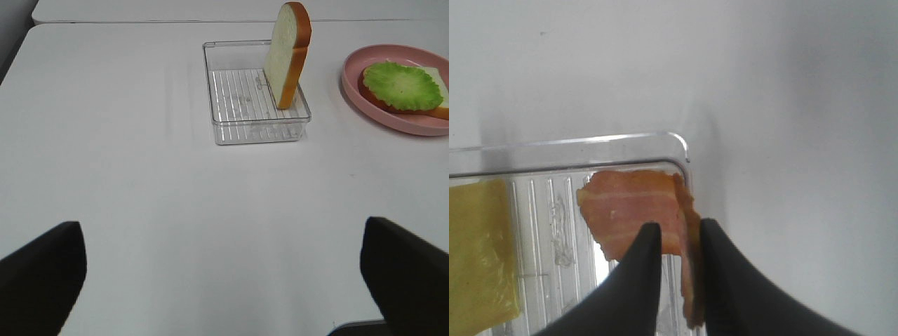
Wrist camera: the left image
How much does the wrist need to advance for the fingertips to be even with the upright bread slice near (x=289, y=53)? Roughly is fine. 15 in.
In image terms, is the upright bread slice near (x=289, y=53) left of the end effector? No.
